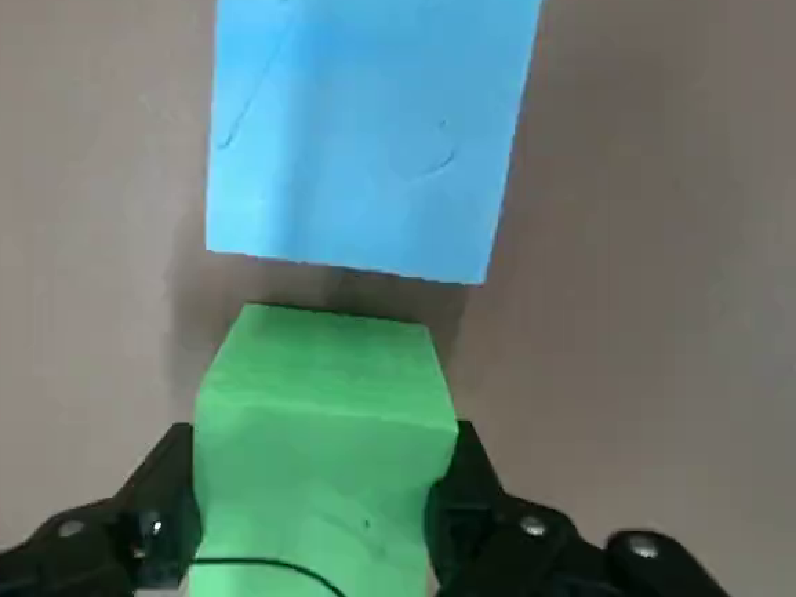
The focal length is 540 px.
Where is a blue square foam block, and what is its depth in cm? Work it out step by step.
Location: (375, 122)
Edge pixels: (212, 85), (514, 126)
Span in the image = √((514 − 212)² + (126 − 85)²) = 305 px
Actual span ≈ 5.9 cm
Depth = focal length × actual span ÷ span in the image = 540 × 5.9 ÷ 305 = 10.4 cm
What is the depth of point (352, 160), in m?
0.106
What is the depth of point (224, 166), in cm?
10.5
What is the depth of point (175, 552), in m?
0.108
